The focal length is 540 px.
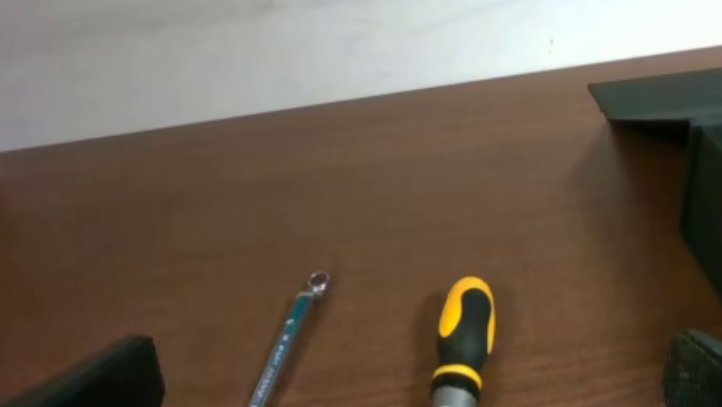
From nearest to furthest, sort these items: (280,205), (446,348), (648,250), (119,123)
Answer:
1. (446,348)
2. (648,250)
3. (280,205)
4. (119,123)

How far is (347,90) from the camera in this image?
61.6 centimetres

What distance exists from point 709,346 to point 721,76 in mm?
534

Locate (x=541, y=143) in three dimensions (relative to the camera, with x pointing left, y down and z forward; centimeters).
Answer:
(-16.1, -5.4, 46.3)

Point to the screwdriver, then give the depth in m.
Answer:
(455, 359), 0.269 m

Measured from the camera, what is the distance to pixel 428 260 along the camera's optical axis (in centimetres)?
37.0

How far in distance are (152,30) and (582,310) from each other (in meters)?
0.52

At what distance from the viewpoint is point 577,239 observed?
355 mm

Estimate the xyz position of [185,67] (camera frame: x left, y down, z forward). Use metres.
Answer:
(0.194, -0.153, 0.614)

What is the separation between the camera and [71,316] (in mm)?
403

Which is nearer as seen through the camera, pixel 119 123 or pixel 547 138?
pixel 547 138

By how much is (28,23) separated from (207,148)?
0.768 feet

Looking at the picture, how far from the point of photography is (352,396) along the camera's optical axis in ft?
0.97

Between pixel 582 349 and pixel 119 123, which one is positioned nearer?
pixel 582 349

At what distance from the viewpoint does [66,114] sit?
2.162 feet

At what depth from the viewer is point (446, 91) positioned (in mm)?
589

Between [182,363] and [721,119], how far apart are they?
353 mm

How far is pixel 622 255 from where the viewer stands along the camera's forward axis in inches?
13.16
